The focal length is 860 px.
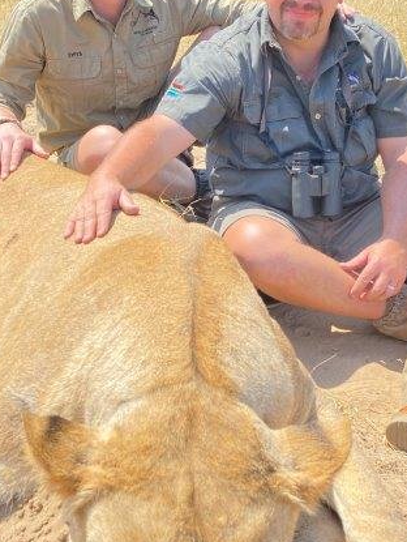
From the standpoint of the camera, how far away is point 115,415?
2.28m

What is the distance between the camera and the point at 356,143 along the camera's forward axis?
4374 mm

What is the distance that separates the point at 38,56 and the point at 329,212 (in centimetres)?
199

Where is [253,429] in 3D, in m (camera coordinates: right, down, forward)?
(0.13, 0.40, 2.16)

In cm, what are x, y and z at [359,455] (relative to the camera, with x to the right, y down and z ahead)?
(59, 70, 326)

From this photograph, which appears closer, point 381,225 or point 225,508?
point 225,508

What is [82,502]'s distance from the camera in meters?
2.08

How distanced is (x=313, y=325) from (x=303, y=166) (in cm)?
86

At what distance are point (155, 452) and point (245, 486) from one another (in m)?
0.23

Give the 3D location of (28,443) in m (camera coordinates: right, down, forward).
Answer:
(-0.44, 0.44, 2.16)

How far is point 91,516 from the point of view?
207 centimetres

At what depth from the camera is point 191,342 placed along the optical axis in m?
2.41

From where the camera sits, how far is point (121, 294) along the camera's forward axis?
2.88 meters

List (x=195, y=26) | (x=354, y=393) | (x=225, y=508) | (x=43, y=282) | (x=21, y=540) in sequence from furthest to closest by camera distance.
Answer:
1. (x=195, y=26)
2. (x=354, y=393)
3. (x=43, y=282)
4. (x=21, y=540)
5. (x=225, y=508)

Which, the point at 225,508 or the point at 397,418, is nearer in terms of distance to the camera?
the point at 225,508

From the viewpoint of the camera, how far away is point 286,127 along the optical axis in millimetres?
4294

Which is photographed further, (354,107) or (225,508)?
(354,107)

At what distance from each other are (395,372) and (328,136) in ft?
4.00

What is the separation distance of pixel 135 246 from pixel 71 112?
2496mm

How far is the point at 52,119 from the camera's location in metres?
5.49

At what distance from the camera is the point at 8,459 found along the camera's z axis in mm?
2828

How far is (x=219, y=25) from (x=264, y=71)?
1.32 metres

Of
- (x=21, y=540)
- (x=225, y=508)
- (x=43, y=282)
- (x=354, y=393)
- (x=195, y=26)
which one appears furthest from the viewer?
(x=195, y=26)
